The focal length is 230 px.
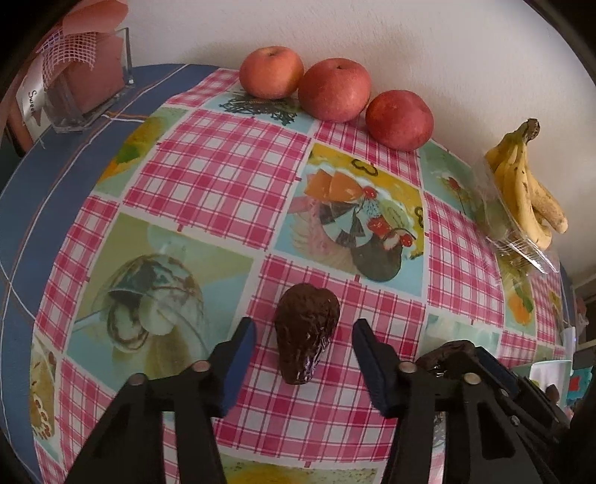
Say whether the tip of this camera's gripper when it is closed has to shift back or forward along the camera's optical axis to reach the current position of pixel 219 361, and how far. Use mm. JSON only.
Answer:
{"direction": "back", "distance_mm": 54}

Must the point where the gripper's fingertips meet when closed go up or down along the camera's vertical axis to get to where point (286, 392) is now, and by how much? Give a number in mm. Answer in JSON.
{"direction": "down", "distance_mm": 41}

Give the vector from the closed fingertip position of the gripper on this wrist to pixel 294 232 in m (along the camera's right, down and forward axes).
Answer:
(-0.005, -0.054, 0.019)

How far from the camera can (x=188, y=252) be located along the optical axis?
0.13 metres

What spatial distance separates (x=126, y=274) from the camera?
0.383ft

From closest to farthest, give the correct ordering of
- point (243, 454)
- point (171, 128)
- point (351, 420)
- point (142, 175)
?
point (243, 454), point (351, 420), point (142, 175), point (171, 128)

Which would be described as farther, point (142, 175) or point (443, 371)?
point (142, 175)

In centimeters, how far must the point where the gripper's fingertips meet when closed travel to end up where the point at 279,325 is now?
2.1

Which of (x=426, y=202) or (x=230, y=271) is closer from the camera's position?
(x=230, y=271)

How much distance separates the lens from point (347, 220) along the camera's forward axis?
0.16 metres

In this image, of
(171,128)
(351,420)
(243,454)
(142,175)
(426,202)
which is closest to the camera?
(243,454)

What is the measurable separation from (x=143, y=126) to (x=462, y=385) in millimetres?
300

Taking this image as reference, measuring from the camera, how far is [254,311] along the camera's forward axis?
0.13 meters

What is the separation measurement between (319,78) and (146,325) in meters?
0.25

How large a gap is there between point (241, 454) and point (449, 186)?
0.33 meters

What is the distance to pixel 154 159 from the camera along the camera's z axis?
147 millimetres

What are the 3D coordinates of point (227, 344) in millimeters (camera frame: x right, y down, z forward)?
(-31, 34, 87)

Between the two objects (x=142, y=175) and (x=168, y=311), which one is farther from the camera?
(x=142, y=175)

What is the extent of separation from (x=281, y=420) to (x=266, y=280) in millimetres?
87

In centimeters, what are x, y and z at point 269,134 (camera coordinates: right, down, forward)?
(-2.9, -11.3, 17.9)

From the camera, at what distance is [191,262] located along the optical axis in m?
0.13

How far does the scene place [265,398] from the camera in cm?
11.3

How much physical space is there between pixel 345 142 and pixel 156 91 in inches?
9.92

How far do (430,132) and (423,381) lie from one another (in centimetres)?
24.2

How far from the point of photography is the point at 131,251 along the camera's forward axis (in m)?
0.12

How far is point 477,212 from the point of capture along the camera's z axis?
210 mm

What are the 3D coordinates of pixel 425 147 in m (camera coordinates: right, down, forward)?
(0.164, -0.152, 0.244)
